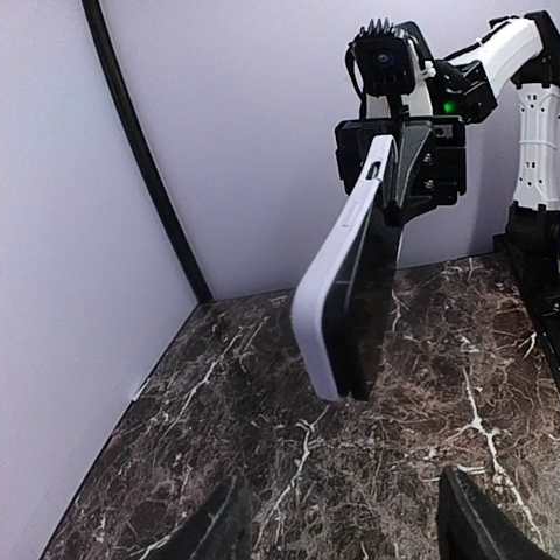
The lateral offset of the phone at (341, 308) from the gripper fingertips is one millimetre to the left.
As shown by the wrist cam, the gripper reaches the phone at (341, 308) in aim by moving up.
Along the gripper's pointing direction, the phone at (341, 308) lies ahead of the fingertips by seventy millimetres.
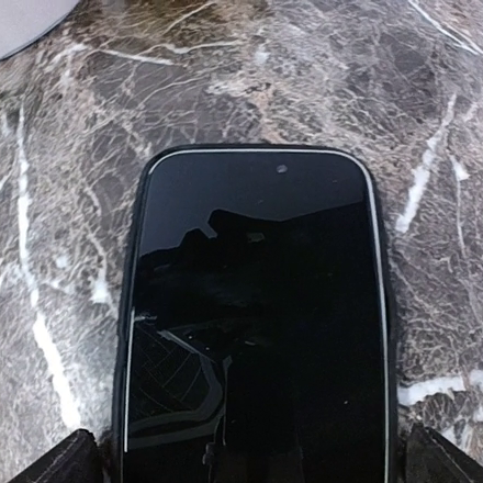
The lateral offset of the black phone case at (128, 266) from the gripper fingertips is thirty-eight millimetres to the left.
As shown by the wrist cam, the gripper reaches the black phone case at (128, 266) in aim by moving up.
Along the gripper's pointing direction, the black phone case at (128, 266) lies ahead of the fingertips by thirty-eight millimetres.
